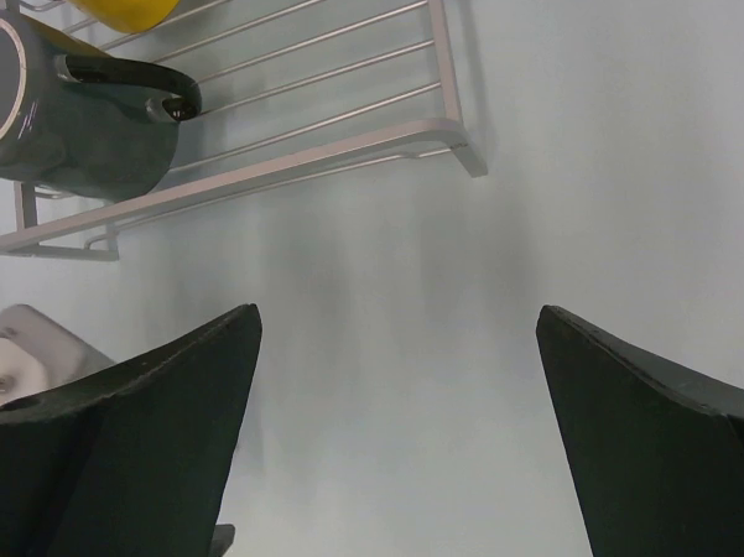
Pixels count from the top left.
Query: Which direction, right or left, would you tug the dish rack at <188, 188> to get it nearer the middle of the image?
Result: right
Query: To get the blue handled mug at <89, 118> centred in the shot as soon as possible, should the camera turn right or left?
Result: left
